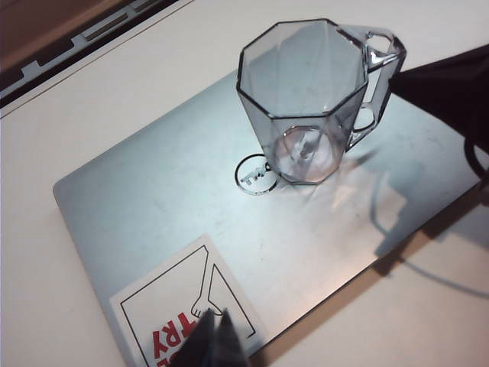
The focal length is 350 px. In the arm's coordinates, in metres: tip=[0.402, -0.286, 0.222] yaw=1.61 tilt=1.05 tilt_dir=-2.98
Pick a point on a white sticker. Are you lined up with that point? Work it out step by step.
White sticker: at (158, 309)
Going straight down, the gripper lands at: (287, 365)
Error right in the picture ≈ -0.093 m
Error up in the picture ≈ 0.036 m
Picture right, in the arm's axes = (cos(yaw), sin(yaw)) = (cos(1.61), sin(1.61)) = (-0.039, 0.999)
Picture up, in the arm's axes = (-sin(yaw), cos(yaw)) = (-0.999, -0.039)
Move = error right × picture right + error up × picture up = -0.093 × (-0.039, 0.999) + 0.036 × (-0.999, -0.039) = (-0.032, -0.094) m
New position = tip + move = (0.402, -0.286) + (-0.032, -0.094) = (0.370, -0.380) m
Length of the move = √((-0.032)² + (-0.094)²) = 0.099 m
Lined up (within 0.02 m)? 0.099 ≥ 0.02, so no
